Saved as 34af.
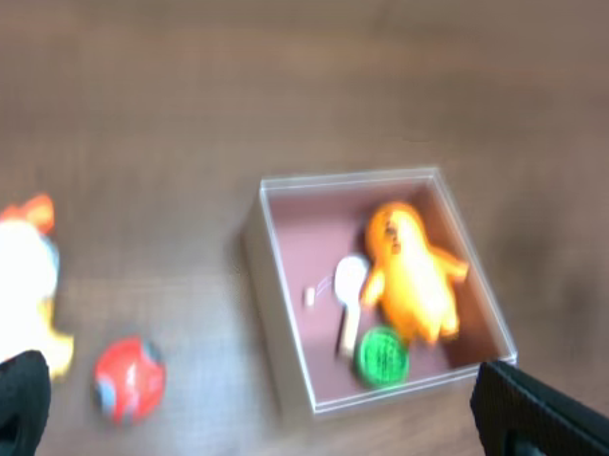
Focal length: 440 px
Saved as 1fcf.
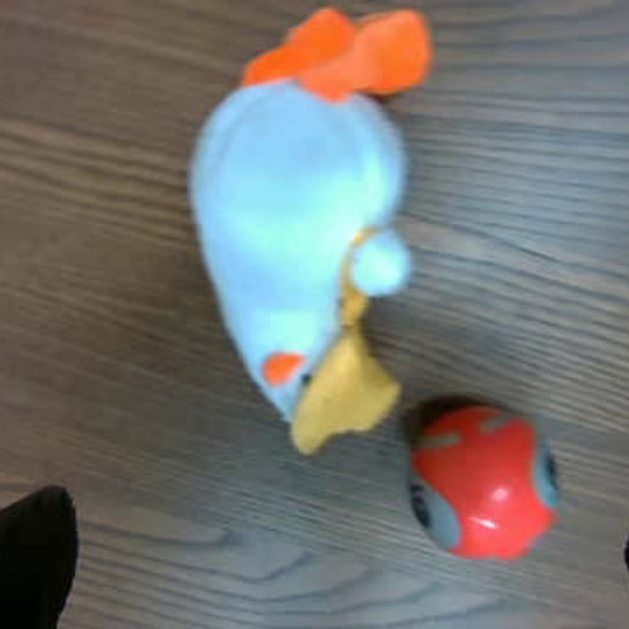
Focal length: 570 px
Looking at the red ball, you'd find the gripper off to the left in this shot.
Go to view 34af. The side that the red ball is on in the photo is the left.
